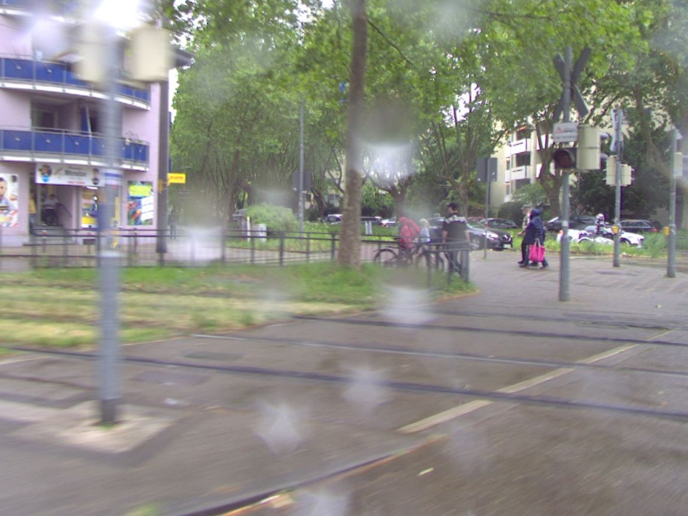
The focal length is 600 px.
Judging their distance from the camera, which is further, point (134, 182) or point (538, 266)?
point (134, 182)

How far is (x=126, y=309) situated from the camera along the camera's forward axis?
852cm

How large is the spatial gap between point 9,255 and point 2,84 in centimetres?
730

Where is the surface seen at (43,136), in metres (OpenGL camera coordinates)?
(-11.81, 4.57, -21.87)

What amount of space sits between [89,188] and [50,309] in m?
17.8

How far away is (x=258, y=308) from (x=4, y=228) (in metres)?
17.5

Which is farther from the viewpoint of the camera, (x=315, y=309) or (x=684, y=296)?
(x=684, y=296)

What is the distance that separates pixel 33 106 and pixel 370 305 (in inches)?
803

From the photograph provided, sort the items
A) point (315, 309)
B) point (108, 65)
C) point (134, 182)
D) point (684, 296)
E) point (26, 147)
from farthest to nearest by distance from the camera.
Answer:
point (134, 182) > point (26, 147) > point (684, 296) > point (315, 309) > point (108, 65)

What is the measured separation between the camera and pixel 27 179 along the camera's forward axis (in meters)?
25.0

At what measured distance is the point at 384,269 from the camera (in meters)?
13.2

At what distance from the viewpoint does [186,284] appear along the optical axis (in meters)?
11.6

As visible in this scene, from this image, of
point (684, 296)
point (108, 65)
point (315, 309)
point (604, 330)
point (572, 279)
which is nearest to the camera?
point (108, 65)

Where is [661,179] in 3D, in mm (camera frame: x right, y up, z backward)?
(22898, 5623, -46917)

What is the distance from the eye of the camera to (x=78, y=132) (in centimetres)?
2371

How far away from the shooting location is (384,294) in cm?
1081

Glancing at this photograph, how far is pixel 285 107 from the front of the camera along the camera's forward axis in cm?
3131

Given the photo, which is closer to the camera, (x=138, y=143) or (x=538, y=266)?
(x=538, y=266)

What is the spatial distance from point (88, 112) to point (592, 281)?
21.6m

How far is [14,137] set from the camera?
840 inches

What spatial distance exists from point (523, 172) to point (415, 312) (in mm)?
59670

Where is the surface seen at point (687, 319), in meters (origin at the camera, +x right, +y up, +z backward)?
(5.05, -0.85, -9.76)

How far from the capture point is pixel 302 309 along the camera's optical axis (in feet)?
30.4
